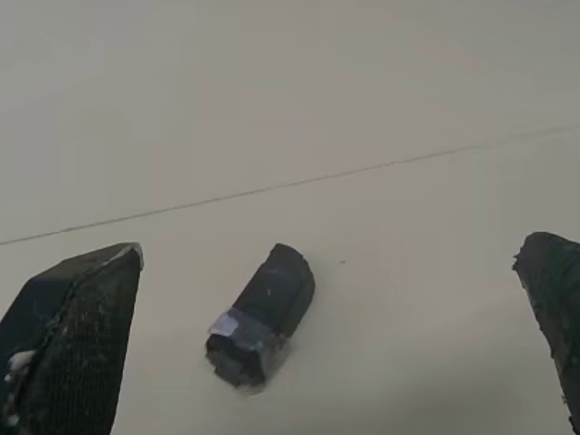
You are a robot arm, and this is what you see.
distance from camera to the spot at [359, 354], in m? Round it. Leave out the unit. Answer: 0.16
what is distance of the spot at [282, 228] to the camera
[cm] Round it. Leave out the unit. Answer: 19
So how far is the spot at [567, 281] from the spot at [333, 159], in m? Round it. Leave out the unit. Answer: 0.14
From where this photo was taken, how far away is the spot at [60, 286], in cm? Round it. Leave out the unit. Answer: 7
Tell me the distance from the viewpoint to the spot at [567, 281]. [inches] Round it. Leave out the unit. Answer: 3
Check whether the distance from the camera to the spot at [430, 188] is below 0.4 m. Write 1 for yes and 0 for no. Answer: 1
